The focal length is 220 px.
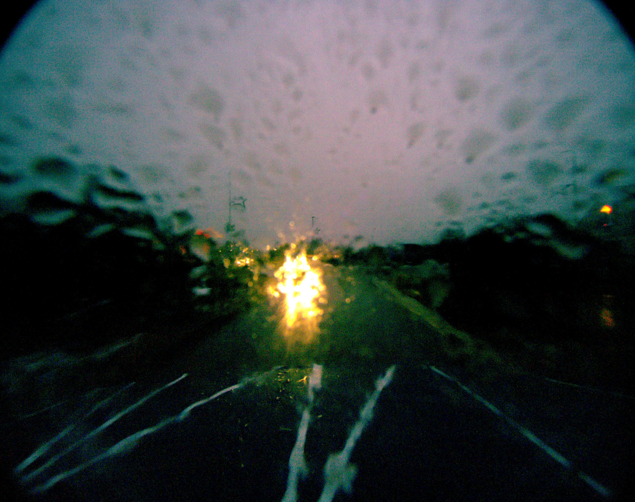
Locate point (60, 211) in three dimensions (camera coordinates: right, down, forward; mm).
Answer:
(-12973, -2118, 11184)

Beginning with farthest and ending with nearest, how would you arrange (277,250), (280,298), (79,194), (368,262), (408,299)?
(277,250) → (368,262) → (79,194) → (280,298) → (408,299)

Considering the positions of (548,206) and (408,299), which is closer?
(408,299)

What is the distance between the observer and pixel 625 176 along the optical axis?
349 inches

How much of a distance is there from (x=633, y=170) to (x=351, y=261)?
1721cm

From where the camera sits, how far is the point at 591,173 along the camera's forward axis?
30.7 feet

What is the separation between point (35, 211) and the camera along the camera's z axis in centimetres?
1035

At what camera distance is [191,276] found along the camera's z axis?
445 inches

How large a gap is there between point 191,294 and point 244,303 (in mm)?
3404

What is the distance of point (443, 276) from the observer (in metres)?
4.51

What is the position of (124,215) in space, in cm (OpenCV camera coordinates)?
(-1129, -221, 1297)

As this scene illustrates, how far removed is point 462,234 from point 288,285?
13530 mm

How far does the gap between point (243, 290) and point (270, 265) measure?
28.9 meters

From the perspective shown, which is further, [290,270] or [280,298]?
[290,270]

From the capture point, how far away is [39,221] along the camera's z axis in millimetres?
10432

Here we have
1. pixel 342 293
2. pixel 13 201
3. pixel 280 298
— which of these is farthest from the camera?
pixel 13 201

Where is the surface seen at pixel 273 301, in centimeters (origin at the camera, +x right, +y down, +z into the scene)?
(-158, 168, 779)

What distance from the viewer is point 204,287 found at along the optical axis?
11.4 meters

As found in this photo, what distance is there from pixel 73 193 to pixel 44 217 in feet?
5.83

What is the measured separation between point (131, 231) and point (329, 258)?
17.7 meters

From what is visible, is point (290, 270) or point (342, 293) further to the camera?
point (290, 270)

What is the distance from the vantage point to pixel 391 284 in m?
10.2

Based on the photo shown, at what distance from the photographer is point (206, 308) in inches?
206
